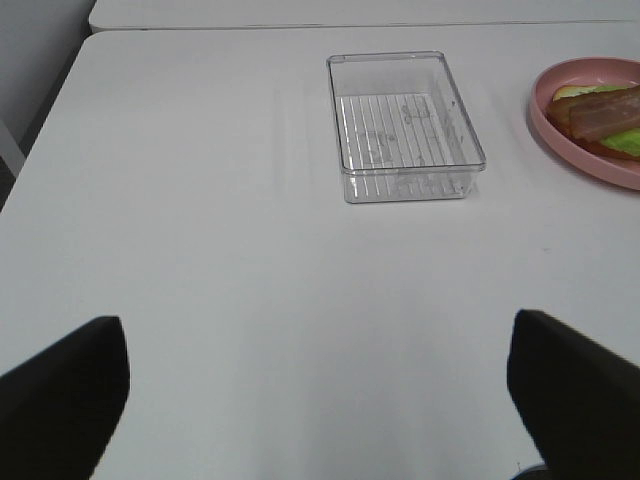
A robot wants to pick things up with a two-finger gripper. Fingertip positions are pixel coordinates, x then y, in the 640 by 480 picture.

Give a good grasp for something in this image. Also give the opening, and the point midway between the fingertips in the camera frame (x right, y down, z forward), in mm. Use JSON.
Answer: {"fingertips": [[424, 116], [467, 100]], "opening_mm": 61, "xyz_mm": [142, -121, 546]}

